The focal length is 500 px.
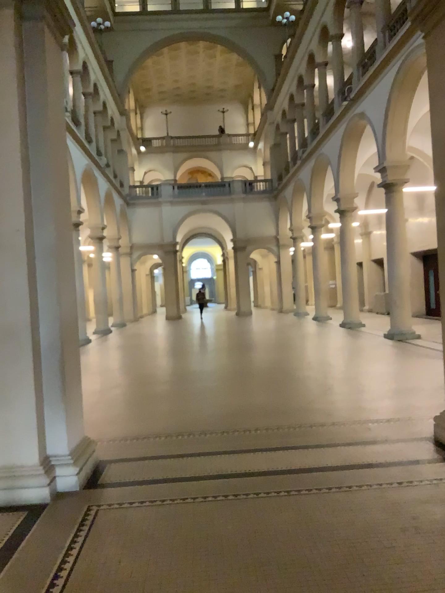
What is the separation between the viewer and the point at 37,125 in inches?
160

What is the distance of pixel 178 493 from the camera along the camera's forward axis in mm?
3824

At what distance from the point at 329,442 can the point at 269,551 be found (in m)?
2.11

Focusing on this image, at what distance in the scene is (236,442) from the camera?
4988 millimetres

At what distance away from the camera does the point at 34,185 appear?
4.05 metres

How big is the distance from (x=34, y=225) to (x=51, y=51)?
1.53 metres

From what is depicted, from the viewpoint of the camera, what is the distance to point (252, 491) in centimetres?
380

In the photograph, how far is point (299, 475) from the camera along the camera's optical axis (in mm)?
4082

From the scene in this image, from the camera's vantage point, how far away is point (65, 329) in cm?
424

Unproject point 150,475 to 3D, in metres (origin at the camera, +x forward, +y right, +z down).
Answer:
(4.23, -0.60, 1.57)

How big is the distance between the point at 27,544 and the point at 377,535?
220 cm

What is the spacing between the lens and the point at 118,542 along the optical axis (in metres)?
3.14

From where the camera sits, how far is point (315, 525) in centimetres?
321

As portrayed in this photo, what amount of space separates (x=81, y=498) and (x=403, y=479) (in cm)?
251

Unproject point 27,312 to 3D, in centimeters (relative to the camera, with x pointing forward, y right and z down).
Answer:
(402, -157, 18)

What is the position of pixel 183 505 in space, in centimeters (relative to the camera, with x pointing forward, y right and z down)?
(362, -28, 157)
